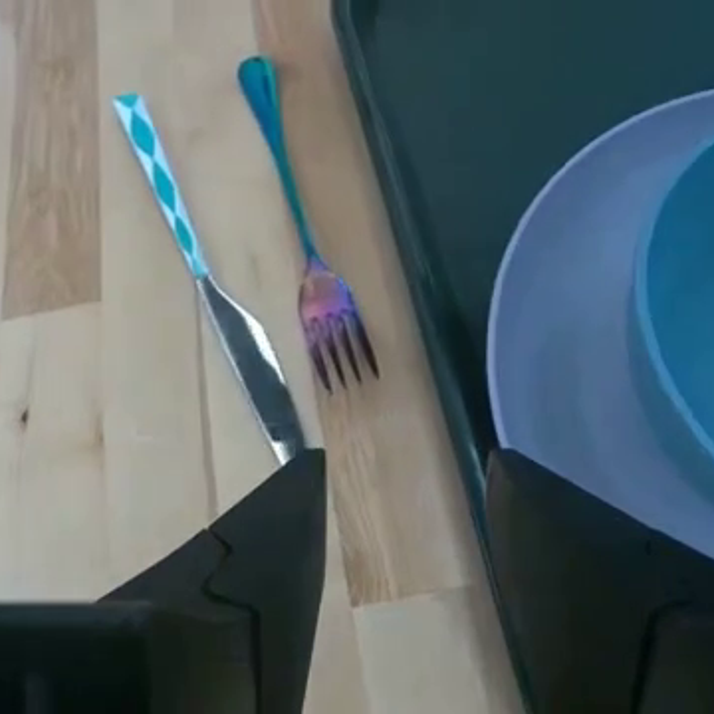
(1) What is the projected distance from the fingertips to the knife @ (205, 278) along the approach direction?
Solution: 19 centimeters
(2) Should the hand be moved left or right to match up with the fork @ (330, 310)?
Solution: Left
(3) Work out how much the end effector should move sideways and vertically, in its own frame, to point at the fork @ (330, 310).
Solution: Left: 2 centimeters and down: 2 centimeters
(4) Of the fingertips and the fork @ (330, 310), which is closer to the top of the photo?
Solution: The fork @ (330, 310)
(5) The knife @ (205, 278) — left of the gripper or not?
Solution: Yes
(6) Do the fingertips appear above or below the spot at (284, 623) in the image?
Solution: Above
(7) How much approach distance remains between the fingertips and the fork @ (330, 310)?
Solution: 17 centimeters
